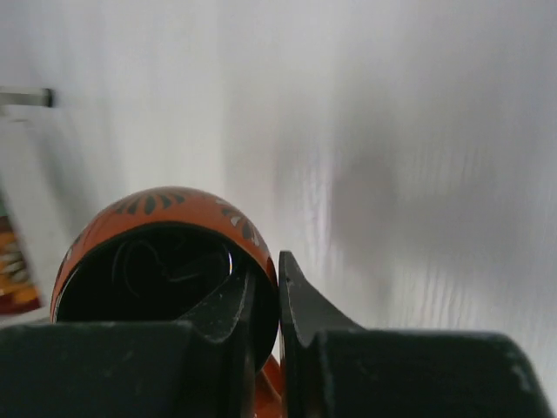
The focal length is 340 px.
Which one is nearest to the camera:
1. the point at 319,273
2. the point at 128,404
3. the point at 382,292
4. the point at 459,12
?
the point at 128,404

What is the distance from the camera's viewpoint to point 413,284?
17.5 centimetres

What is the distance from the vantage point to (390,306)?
0.608ft

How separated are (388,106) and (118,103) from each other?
1.004 feet

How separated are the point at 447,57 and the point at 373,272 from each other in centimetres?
11.2

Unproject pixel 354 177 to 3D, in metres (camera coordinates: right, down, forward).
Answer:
(0.042, -0.019, 0.189)

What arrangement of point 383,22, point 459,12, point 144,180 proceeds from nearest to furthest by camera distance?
point 459,12 → point 383,22 → point 144,180

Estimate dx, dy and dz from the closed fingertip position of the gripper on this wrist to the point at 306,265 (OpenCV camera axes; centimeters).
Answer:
(2.2, 1.4, 7.1)

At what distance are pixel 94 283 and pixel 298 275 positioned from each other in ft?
0.248

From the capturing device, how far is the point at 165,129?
0.309 m

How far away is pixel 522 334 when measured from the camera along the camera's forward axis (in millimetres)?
145

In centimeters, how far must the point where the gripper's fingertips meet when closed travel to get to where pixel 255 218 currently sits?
9.9

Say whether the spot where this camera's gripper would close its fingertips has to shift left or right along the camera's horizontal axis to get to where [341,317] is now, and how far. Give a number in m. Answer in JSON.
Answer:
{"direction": "right", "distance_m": 0.019}

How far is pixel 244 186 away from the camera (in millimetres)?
250

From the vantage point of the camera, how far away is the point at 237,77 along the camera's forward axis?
0.239 m

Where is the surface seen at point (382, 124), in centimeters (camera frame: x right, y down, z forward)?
(5.3, -4.4, 17.4)

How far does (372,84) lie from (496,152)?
0.223ft

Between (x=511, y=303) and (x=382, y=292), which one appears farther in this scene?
(x=382, y=292)

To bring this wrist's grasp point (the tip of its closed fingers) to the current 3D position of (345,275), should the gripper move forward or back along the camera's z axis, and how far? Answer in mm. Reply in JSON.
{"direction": "forward", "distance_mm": 53}

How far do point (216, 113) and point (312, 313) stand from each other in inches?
8.26

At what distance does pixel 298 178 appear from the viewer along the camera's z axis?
0.706ft

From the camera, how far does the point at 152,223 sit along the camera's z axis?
0.351ft

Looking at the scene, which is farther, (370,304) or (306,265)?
(306,265)

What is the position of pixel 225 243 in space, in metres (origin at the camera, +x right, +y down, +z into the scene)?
(-0.017, 0.010, 0.113)

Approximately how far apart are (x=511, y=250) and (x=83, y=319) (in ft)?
0.563

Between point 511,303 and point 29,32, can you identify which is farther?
point 29,32

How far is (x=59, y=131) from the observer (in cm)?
46.7
